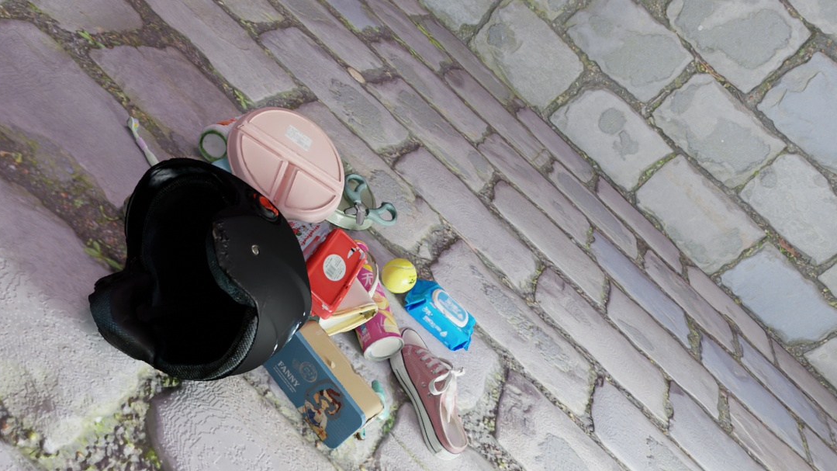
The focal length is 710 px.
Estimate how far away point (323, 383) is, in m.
0.960
